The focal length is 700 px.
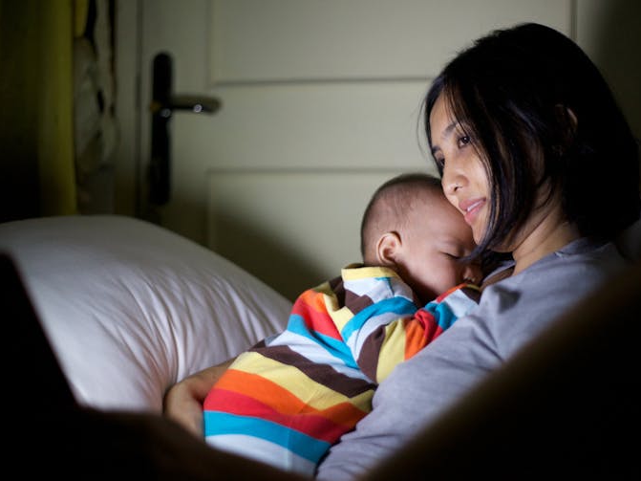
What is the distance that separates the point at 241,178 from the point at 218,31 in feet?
1.31

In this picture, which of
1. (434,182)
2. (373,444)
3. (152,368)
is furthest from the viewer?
(434,182)

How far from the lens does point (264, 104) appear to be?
6.02 ft

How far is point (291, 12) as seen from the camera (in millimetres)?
1818

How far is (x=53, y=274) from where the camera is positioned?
99 cm

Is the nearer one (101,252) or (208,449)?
(208,449)

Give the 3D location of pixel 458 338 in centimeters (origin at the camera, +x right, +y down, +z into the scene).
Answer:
(16, 11, 82)

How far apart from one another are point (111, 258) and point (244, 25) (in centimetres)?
96

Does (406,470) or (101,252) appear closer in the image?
(406,470)

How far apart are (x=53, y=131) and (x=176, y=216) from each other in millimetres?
456

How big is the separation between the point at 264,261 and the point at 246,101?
43 cm

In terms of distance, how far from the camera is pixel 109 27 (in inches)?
73.8

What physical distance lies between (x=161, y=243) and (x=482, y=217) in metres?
0.61

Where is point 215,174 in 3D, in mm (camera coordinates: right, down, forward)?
(-282, -177, 1869)

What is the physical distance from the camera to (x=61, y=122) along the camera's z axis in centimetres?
153

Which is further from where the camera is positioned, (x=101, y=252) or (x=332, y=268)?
(x=332, y=268)

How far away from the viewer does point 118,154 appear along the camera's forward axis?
76.3 inches

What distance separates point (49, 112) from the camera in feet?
4.99

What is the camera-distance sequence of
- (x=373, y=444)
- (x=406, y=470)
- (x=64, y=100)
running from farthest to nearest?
(x=64, y=100), (x=373, y=444), (x=406, y=470)

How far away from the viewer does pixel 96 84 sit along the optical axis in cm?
174

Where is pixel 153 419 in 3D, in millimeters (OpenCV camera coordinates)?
(-100, 107, 415)

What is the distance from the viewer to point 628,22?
1710 millimetres

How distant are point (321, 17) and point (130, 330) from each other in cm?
109
